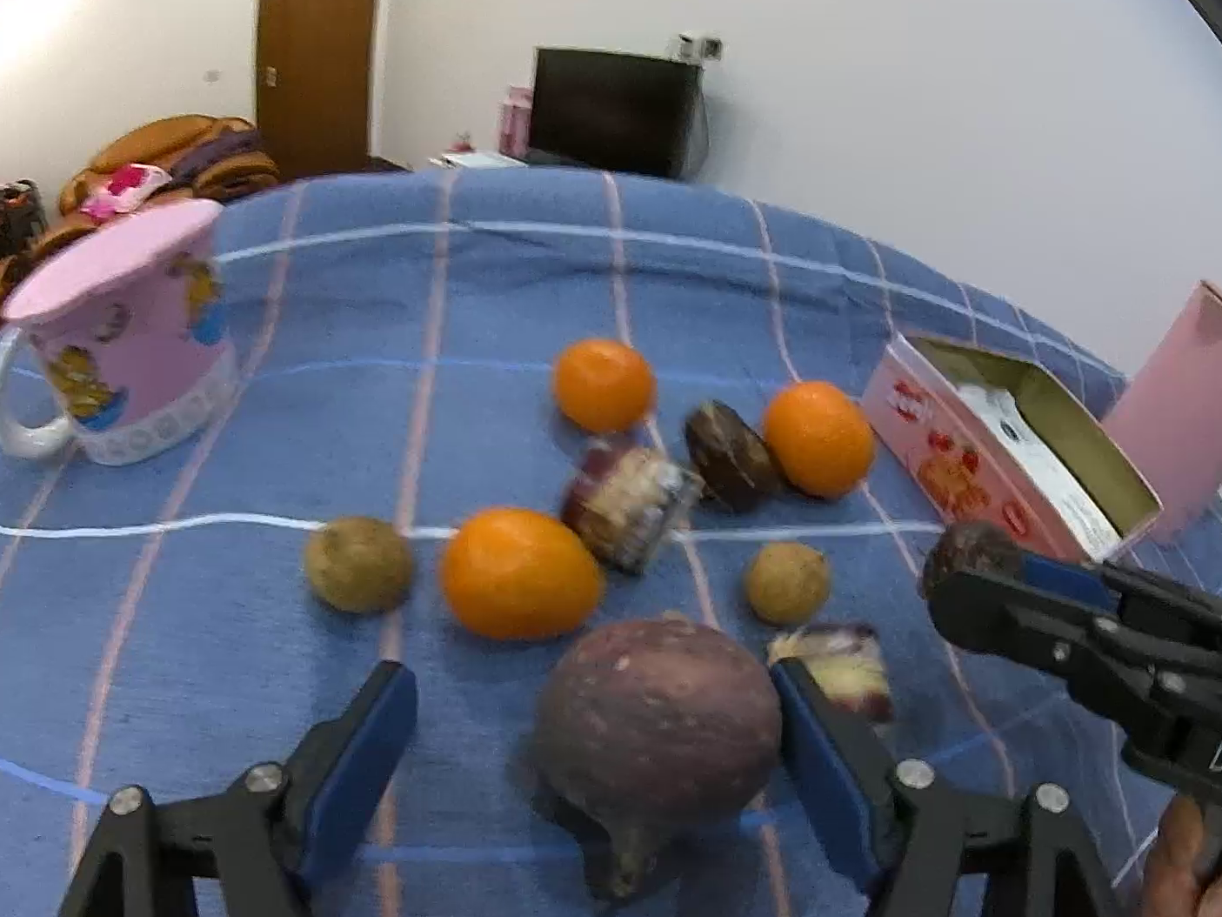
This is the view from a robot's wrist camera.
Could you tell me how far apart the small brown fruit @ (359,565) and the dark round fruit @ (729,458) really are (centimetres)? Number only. 11.5
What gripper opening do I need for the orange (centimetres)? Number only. 4.2
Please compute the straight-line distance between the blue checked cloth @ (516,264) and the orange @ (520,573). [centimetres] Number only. 18.9
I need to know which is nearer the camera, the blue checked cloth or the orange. orange
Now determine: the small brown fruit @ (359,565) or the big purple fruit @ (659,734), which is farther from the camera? small brown fruit
